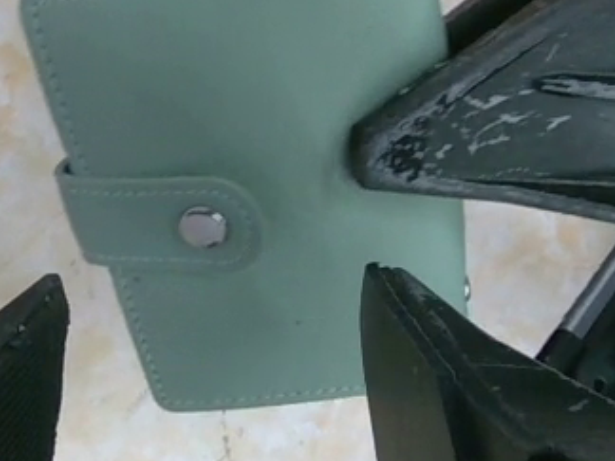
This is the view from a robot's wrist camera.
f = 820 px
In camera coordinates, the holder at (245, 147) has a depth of 6.2 inches.
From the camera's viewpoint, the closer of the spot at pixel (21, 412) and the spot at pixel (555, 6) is the spot at pixel (21, 412).
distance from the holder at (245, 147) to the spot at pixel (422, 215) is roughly 1.5 inches
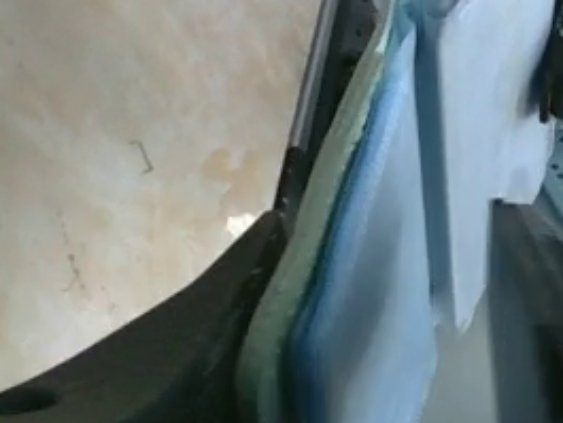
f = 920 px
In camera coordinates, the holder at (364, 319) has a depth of 4.8 inches.
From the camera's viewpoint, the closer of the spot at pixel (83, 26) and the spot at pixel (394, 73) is the spot at pixel (394, 73).
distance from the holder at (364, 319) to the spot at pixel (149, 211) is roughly 10.5 inches
